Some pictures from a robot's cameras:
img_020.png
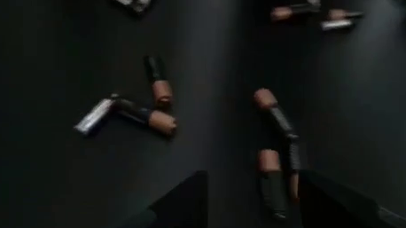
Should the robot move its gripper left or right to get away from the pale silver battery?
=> Right.
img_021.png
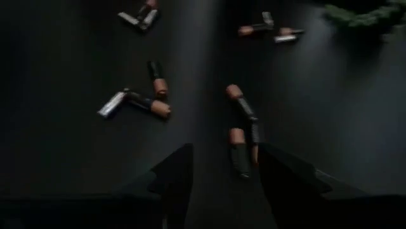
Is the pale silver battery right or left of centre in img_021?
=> Left.
